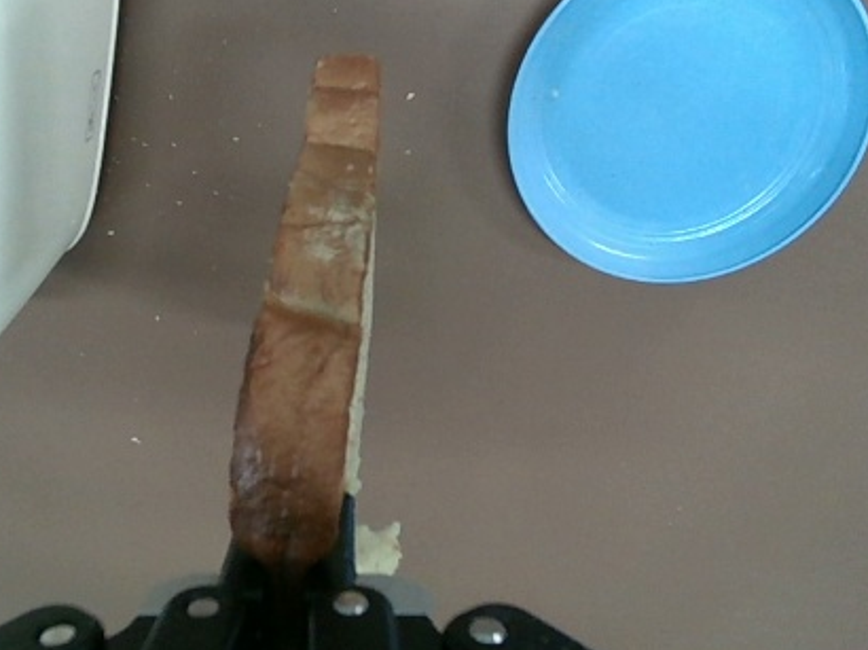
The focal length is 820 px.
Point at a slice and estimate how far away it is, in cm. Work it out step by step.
Position in the image: (301, 405)
Endpoints: (261, 311), (368, 319)
Span in the image = sqrt((368 - 261)^2 + (319 - 311)^2) = 107 px
True span: about 1.8 cm
Distance from the camera = focal length * true span / span in the image = 820 * 1.8 / 107 = 13.8 cm
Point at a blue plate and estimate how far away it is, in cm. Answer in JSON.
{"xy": [695, 98], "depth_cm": 45.6}
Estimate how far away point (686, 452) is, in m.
0.57
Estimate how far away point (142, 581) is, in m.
0.62
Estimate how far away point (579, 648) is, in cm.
10.3
